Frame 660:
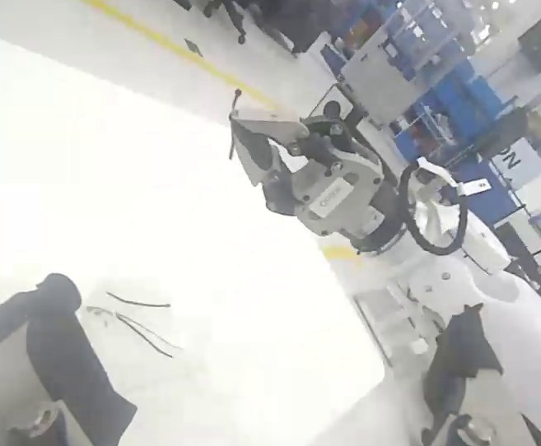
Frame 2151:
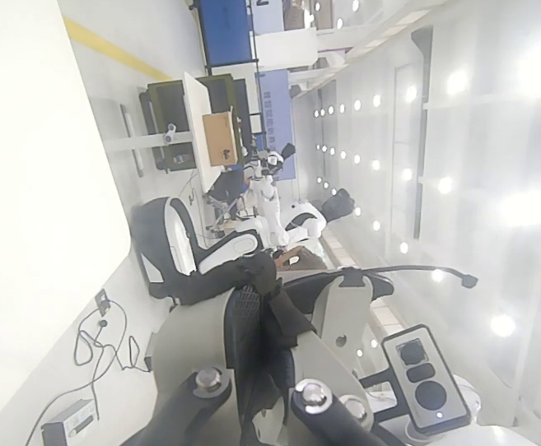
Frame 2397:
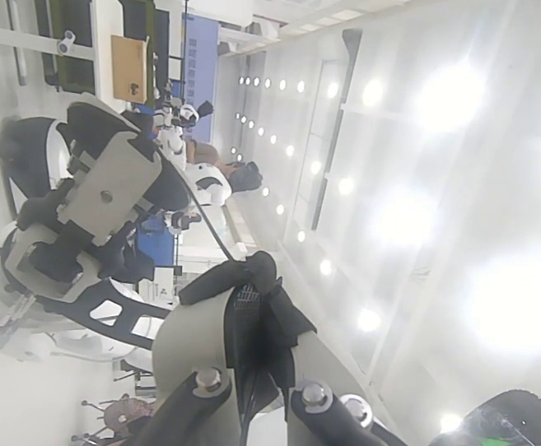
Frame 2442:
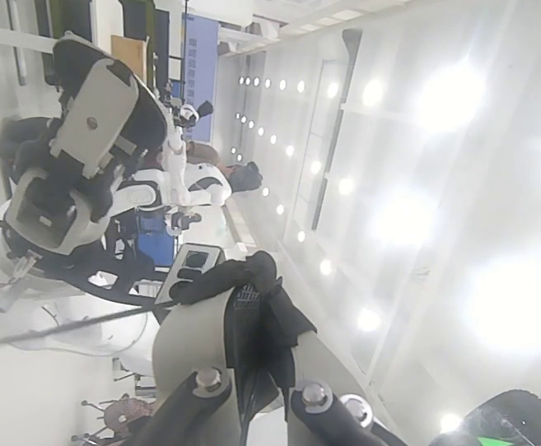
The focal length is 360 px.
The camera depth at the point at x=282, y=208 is 7.58 metres.
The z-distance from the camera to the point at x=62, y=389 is 2.97 metres.
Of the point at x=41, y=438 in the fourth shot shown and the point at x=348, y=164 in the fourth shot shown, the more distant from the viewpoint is the point at x=348, y=164 in the fourth shot shown.
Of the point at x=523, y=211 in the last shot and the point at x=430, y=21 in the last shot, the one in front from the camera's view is the point at x=523, y=211 in the last shot.
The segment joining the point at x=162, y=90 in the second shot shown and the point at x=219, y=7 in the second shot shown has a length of 4.08 metres.
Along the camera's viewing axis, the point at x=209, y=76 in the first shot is 2.77 metres out.
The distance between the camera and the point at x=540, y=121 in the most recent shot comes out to 4.00 metres.
